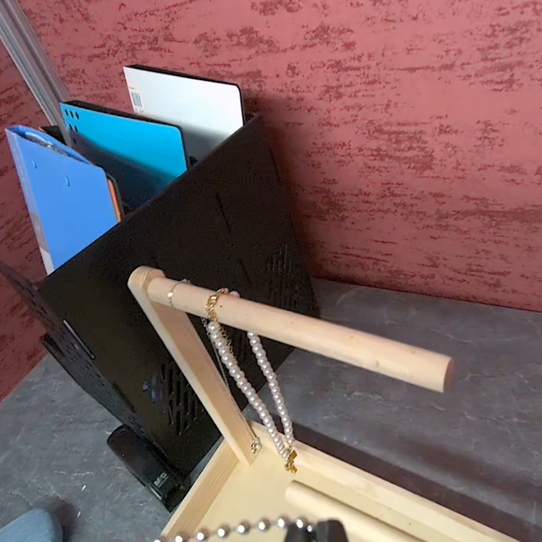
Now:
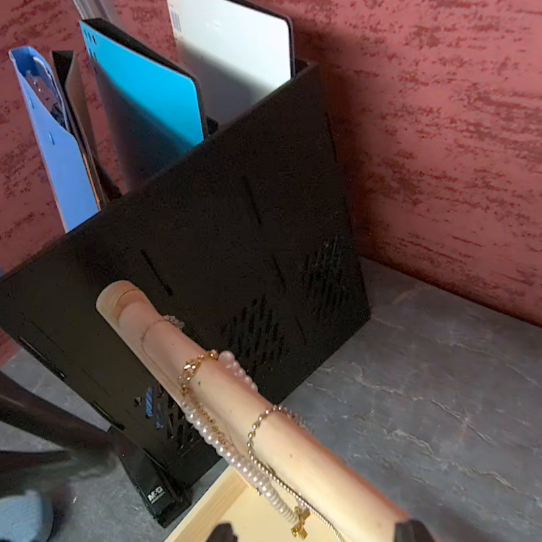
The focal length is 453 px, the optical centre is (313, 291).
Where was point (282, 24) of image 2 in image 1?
[234, 89]
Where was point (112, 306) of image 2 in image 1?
[141, 282]
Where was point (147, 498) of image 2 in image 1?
[153, 485]
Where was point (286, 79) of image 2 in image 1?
[240, 125]
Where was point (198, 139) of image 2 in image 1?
[182, 171]
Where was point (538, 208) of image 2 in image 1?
[430, 204]
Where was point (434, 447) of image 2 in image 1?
[385, 397]
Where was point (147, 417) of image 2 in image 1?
[153, 403]
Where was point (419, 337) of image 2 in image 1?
[361, 323]
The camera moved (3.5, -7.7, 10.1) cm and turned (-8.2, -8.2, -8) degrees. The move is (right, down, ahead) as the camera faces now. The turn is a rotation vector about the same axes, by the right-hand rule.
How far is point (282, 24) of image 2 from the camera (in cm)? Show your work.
Match in image 1: (234, 89)
Lens distortion: small, but non-square pixels can throw off triangulation
Depth by eye ≈ 30.1 cm
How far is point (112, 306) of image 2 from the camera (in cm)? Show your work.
Match in image 1: (141, 282)
Lens distortion: small
Without the rotation = (141, 282) rotated by (8.2, 8.2, 8) degrees = (217, 199)
Parallax in y = 199 - 306 = -107 px
Pixels from centre = 199 - 291 = -92 px
Depth = (focal length * move down - pixels from centre * move ahead) / parallax = (453 * (-7.7) - (-92) * 10.1) / (-107) = (-3488.1 - (-929.2)) / (-107) = -2558.9 / (-107) = 23.9 cm
